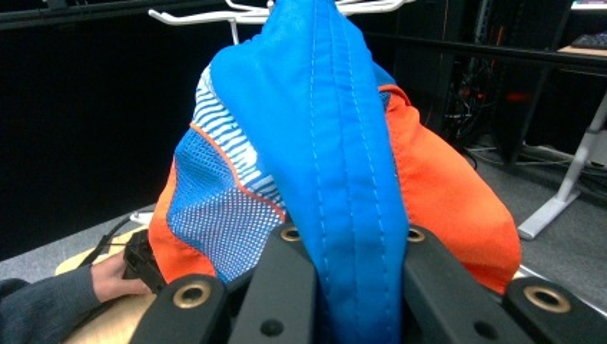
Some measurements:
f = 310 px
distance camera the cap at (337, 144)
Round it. 8 cm
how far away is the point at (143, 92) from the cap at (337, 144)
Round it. 133 cm
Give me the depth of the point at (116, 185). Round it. 134 cm
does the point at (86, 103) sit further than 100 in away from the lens no
